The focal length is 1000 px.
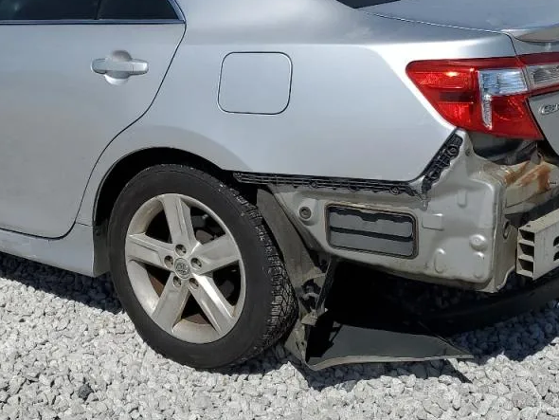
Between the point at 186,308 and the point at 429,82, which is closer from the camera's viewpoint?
the point at 429,82

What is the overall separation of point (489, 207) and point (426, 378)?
92cm

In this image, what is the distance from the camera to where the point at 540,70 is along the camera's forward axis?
9.80ft

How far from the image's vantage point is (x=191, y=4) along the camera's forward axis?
330 cm

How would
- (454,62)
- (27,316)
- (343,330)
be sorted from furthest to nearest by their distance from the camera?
1. (27,316)
2. (343,330)
3. (454,62)

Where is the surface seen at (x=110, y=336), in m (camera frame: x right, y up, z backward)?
(-0.66, -0.49, -3.88)

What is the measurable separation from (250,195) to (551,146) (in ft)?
3.04

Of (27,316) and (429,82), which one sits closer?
(429,82)

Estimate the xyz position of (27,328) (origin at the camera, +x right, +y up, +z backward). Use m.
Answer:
(-1.00, -0.47, -3.94)

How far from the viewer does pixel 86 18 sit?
3.58 metres

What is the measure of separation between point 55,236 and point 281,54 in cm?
121

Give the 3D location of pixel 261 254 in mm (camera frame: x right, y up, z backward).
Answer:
(-58, -141, -3213)

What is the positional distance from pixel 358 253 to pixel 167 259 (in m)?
0.72

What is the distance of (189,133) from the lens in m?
3.19

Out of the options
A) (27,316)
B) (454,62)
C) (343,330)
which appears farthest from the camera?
(27,316)

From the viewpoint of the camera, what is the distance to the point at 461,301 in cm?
333

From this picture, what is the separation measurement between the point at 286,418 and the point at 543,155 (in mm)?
1168

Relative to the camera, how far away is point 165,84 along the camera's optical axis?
3264mm

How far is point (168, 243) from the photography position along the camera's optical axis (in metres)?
3.45

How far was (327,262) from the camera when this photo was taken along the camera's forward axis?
10.5 feet

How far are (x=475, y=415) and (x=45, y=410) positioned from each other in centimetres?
142

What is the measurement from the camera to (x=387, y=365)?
367cm
